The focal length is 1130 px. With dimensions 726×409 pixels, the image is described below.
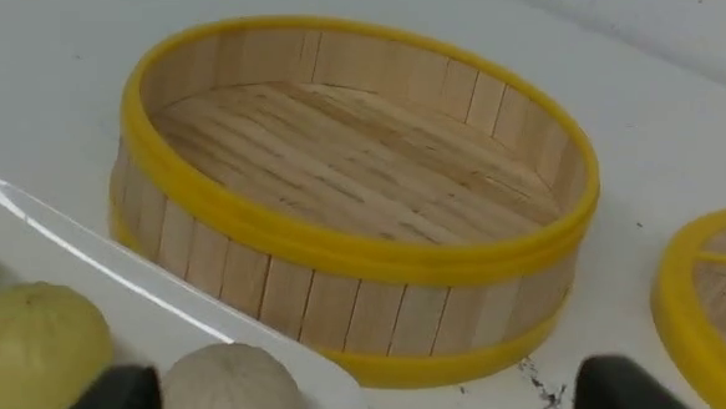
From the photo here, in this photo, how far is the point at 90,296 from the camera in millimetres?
460

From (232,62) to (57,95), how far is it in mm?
103

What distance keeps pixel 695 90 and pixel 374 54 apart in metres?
0.293

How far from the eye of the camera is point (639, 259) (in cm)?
59.0

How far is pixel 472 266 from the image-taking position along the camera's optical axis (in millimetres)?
442

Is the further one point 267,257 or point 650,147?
point 650,147

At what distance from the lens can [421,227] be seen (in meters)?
0.523

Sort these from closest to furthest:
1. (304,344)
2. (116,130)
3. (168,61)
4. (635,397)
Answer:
(635,397), (304,344), (168,61), (116,130)

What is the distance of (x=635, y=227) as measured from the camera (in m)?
0.618

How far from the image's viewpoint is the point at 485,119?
0.609m

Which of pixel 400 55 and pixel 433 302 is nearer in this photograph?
pixel 433 302

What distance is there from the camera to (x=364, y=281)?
1.430 feet

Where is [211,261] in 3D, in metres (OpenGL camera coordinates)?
(-0.061, -0.023, -0.453)

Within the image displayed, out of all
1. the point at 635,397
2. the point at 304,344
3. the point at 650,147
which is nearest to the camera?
the point at 635,397

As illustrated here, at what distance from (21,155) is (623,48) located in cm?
47.9

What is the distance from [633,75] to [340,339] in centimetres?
43.3

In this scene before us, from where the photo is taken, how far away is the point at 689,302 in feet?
1.735

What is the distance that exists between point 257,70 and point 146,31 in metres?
0.134

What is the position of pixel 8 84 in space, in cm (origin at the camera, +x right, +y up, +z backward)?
(-19.7, 6.7, -61.9)

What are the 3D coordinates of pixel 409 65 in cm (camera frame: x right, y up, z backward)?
(2.5, 7.7, -62.1)

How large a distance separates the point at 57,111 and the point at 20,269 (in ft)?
0.521

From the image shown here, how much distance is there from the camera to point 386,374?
459mm
